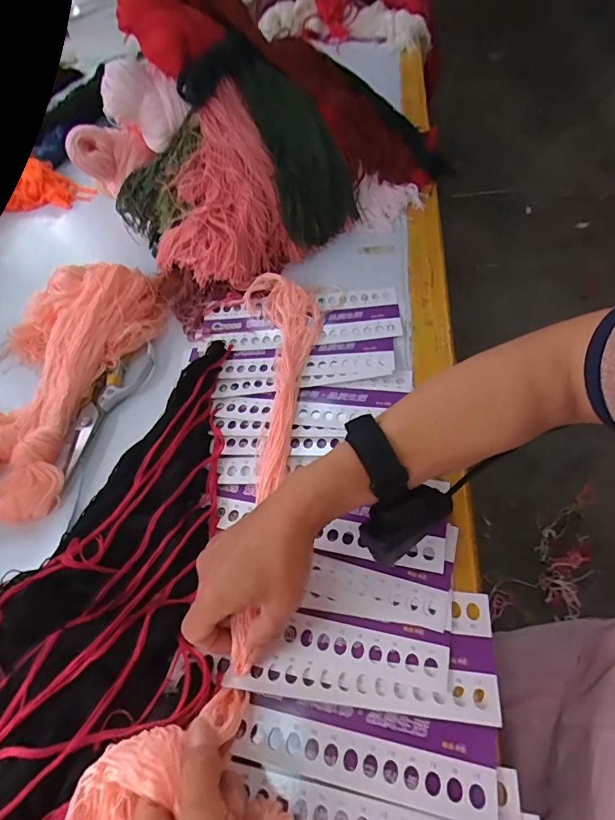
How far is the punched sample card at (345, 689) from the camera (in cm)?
32.2
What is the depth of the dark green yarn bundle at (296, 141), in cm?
58.6
